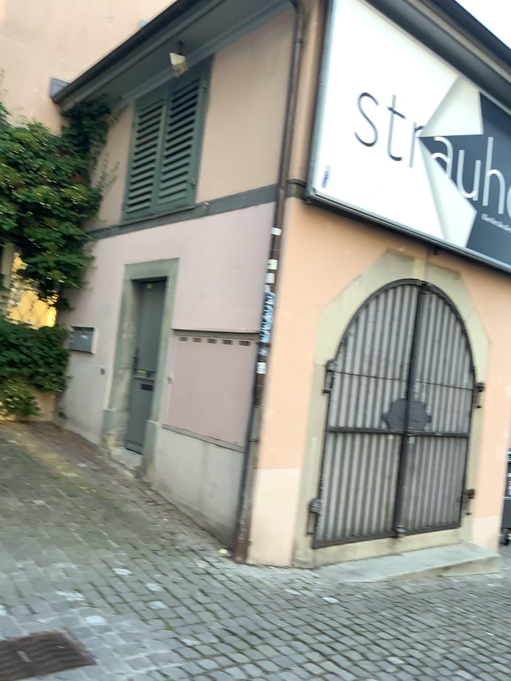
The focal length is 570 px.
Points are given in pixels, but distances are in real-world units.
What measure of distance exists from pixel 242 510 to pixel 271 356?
1.23 metres

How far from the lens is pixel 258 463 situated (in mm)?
4461

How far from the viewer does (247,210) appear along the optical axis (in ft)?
15.7

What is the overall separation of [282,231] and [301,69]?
1.32 m

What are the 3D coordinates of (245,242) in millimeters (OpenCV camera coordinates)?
(-81, -764, 4754)

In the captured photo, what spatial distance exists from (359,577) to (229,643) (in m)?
2.01

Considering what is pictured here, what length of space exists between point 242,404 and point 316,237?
5.05 feet

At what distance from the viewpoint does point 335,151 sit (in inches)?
181

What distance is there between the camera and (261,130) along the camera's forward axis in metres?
4.95

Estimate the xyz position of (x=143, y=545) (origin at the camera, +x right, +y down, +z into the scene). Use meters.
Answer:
(-0.81, 1.55, 4.14)

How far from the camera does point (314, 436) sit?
4977mm

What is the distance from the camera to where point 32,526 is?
3.99 metres

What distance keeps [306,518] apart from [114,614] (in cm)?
227

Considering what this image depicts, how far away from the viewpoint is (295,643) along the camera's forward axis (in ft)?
10.2

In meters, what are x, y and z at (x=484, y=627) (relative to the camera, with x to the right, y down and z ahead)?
(1.61, 2.07, 3.98)

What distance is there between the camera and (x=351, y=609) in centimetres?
386

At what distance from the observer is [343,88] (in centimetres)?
461
